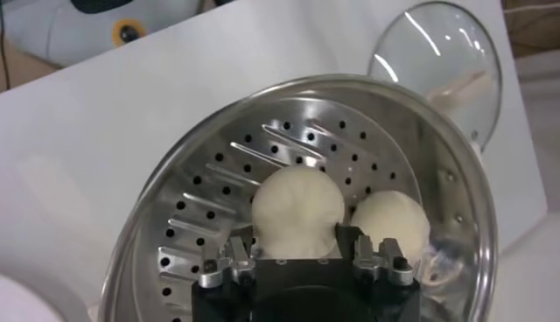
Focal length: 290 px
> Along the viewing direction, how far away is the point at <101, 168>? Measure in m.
0.332 metres
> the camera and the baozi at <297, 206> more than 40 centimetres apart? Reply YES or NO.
NO
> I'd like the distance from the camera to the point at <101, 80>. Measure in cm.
32.5 centimetres
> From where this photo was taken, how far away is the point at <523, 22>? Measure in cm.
125.8 centimetres
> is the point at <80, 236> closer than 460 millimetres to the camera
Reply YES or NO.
YES
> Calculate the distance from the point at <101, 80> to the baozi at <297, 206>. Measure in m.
0.270 metres
